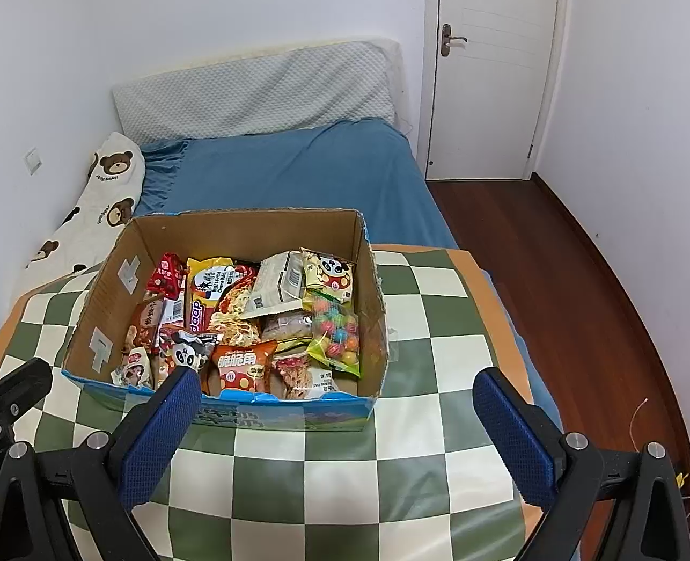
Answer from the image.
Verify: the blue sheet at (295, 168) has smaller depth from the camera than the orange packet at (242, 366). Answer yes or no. no
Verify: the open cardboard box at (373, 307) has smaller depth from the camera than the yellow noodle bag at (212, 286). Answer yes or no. yes
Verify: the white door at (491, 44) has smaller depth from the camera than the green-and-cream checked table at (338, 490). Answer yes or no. no
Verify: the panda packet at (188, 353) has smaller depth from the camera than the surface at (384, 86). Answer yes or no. yes
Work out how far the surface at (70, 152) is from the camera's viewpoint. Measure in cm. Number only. 106.5
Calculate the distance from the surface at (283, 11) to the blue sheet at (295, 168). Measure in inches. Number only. 34.4
